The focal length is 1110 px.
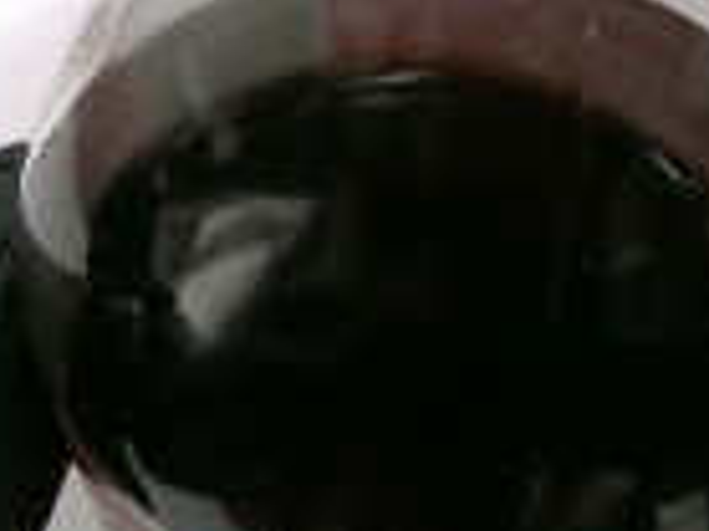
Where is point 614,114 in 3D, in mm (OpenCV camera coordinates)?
(15, -9, 65)

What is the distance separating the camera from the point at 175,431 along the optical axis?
0.074 meters

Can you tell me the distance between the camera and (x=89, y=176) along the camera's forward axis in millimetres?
77

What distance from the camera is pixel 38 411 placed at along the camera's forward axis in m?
0.091

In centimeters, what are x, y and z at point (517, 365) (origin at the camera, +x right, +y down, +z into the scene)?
(1.0, 0.6, 6.8)

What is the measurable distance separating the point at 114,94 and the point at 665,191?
37 mm

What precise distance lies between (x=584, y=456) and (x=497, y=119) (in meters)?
0.022

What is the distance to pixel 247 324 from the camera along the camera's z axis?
0.230ft

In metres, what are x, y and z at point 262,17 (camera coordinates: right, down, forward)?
(-0.006, -0.015, 0.068)

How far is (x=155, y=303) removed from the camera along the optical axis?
7.3cm

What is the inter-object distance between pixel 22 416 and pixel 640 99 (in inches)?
2.10

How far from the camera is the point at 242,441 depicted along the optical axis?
0.072 metres

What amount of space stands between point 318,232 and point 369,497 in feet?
0.058

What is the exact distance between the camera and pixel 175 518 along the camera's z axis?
0.253ft

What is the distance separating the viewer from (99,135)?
0.248 feet

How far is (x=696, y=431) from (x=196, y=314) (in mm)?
33

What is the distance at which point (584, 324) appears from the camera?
68 millimetres
